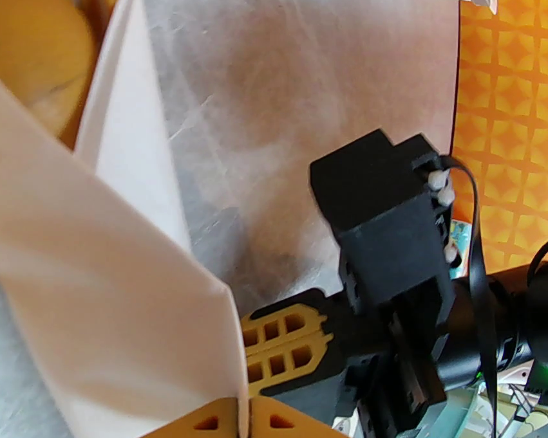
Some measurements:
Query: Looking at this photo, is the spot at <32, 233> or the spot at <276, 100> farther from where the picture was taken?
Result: spot at <276, 100>
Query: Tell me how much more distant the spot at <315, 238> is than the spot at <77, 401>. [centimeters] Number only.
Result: 16.1
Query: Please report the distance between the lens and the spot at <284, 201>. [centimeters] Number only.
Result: 23.2
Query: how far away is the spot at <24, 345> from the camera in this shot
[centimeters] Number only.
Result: 11.8
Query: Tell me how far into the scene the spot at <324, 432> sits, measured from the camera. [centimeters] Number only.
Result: 7.4
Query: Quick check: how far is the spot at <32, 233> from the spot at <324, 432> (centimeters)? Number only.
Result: 7.7
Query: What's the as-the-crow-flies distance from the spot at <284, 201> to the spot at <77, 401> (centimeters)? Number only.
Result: 14.9
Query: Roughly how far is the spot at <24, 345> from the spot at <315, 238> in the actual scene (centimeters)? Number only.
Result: 19.5
